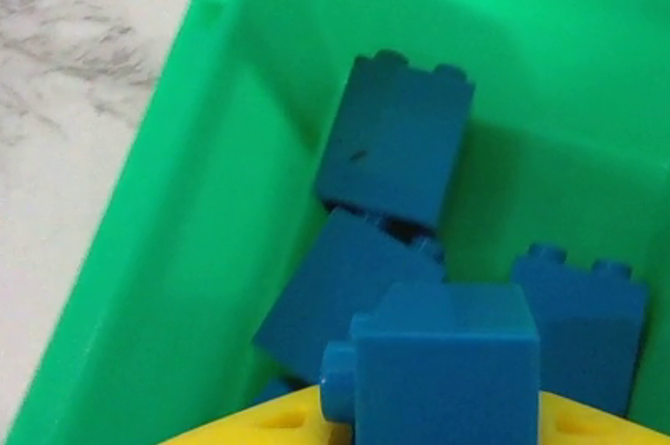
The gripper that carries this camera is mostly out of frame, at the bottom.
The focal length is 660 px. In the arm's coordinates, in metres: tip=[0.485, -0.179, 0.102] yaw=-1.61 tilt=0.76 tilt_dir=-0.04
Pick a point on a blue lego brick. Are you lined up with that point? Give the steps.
Blue lego brick: pixel (446, 377)
Where the gripper would land if lowered vertically: (433, 425)
Gap right in the picture ≈ 0.002 m
Gap up in the picture ≈ 0.007 m
Picture right, in the arm's axes = (cos(yaw), sin(yaw)) = (cos(-1.61), sin(-1.61)) = (-0.039, -0.999)
Picture up, in the arm's axes = (-sin(yaw), cos(yaw)) = (0.999, -0.039)
Move = gap right × picture right + gap up × picture up = 0.002 × (-0.039, -0.999) + 0.007 × (0.999, -0.039) = (0.007, -0.002) m
New position = tip + move = (0.485, -0.179) + (0.007, -0.002) = (0.492, -0.181) m
Distance to move = √(0.007² + (-0.002)²) = 0.007 m
Lined up (within 0.02 m)? 0.007 < 0.02, so yes
